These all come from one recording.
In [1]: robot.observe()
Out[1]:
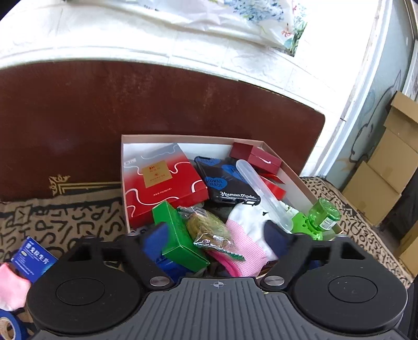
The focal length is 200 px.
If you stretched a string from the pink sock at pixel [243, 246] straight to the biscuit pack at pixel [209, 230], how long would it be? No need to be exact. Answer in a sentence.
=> That's roughly 5 centimetres.
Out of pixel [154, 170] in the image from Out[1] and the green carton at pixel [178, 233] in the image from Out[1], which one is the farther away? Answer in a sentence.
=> Pixel [154, 170] in the image from Out[1] is deeper.
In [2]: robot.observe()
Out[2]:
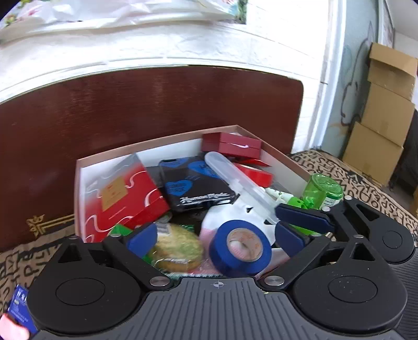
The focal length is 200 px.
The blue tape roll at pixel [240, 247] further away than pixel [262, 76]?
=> no
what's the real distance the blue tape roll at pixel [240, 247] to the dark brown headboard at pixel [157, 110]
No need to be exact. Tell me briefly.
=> About 24 centimetres.
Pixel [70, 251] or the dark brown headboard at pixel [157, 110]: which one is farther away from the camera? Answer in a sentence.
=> I'd go with the dark brown headboard at pixel [157, 110].
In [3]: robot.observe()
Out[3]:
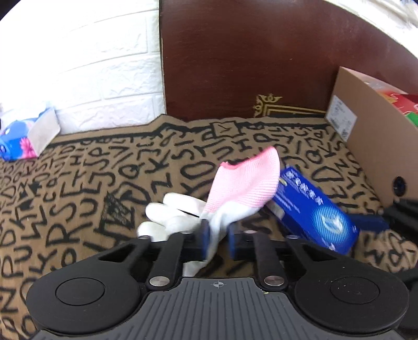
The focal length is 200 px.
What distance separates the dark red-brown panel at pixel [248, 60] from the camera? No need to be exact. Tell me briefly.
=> Approximately 27 centimetres.
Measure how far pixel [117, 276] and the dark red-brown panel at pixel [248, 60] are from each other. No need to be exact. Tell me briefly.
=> Roughly 32 centimetres in a straight line.
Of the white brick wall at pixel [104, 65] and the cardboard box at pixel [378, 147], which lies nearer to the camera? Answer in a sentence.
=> The cardboard box sits closer.
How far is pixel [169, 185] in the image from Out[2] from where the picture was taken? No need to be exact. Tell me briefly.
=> Around 21 centimetres.
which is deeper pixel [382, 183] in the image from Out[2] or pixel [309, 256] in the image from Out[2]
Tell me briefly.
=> Pixel [382, 183] in the image from Out[2], by depth.
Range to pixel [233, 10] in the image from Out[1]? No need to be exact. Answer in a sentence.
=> I'd estimate 23 centimetres.
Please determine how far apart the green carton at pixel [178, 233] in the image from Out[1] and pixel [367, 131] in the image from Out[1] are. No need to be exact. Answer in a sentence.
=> I'd say 119 centimetres.
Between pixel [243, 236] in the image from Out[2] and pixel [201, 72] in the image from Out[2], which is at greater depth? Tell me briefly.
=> Pixel [201, 72] in the image from Out[2], I'd say.
